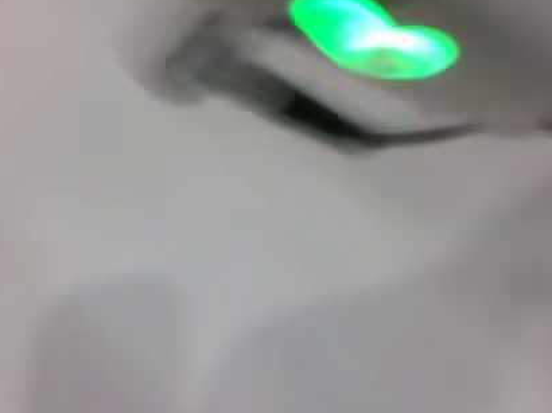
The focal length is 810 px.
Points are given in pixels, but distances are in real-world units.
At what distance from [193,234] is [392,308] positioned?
0.338 ft

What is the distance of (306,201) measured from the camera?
367mm

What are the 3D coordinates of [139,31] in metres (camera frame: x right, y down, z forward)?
(-0.077, -0.099, 0.461)

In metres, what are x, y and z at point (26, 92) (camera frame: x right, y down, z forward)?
(-0.143, -0.065, 0.466)

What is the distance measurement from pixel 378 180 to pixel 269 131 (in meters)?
0.064

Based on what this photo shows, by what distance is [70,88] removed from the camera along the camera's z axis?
0.456m

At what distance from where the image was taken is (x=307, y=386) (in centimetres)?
32.2

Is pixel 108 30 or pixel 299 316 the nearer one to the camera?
pixel 299 316

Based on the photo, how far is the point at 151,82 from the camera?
0.438 m

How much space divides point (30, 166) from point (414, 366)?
0.236 meters

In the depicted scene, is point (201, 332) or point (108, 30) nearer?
point (201, 332)

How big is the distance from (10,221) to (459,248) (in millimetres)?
229

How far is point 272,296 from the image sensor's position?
13.70 inches

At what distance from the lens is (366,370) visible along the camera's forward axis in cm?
31.8

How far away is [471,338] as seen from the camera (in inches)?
12.26

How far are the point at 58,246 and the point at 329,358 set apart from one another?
0.507ft

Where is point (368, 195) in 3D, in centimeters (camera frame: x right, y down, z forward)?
(4.1, -0.5, 35.9)

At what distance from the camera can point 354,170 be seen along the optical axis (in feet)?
1.206

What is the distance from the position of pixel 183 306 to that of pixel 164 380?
0.034 metres

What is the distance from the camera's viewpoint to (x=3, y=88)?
474 mm

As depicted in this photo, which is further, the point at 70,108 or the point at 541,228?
the point at 70,108
